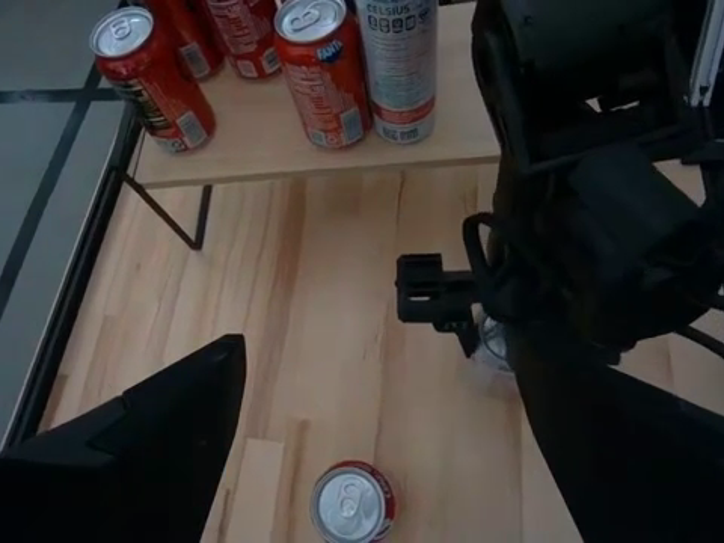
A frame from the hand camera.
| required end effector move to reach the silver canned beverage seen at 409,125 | Right 4.8 cm, then up 3.3 cm, then forward 34.6 cm |
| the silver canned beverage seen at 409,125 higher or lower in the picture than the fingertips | Higher |
